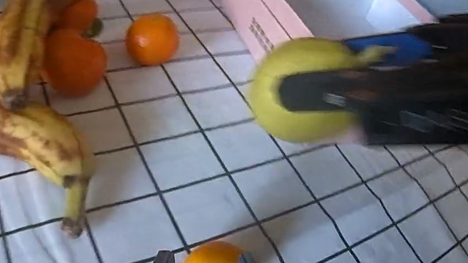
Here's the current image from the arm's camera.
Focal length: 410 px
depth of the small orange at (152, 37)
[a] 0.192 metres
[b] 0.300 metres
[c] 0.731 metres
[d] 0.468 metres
b

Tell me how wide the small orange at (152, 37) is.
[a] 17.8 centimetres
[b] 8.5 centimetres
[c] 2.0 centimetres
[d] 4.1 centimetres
d

